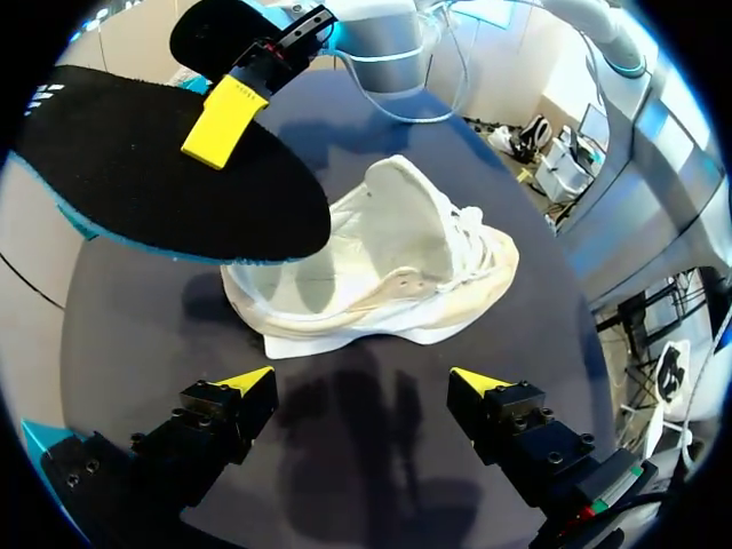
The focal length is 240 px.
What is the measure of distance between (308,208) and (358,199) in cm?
7.5

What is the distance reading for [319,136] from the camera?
388 millimetres

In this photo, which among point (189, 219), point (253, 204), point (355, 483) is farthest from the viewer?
point (355, 483)

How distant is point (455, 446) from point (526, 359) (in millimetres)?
131

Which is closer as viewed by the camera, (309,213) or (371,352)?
(309,213)

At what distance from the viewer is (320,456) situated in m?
0.177

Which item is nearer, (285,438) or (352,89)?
(285,438)

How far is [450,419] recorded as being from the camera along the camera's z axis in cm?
19.9

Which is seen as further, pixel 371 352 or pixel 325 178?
pixel 325 178

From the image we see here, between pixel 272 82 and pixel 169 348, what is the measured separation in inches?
11.15

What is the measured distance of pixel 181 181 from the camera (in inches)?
2.44

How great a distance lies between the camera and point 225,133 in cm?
7.2

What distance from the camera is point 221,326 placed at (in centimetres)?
22.5

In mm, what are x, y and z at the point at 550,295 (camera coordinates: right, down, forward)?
(267, 22, 270)

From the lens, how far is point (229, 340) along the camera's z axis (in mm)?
219

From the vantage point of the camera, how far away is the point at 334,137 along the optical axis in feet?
1.272

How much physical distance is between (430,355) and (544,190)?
2261mm

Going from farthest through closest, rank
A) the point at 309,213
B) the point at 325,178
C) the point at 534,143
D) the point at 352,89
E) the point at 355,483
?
the point at 534,143, the point at 352,89, the point at 325,178, the point at 355,483, the point at 309,213

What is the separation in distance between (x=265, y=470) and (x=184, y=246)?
0.220m

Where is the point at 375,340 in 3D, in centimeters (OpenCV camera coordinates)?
(1.2, 5.9, 23.3)

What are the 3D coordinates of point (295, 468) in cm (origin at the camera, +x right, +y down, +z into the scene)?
(-6.3, 17.5, 16.8)

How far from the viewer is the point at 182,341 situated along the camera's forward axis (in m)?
0.211

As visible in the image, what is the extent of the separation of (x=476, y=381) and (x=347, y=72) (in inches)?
37.11
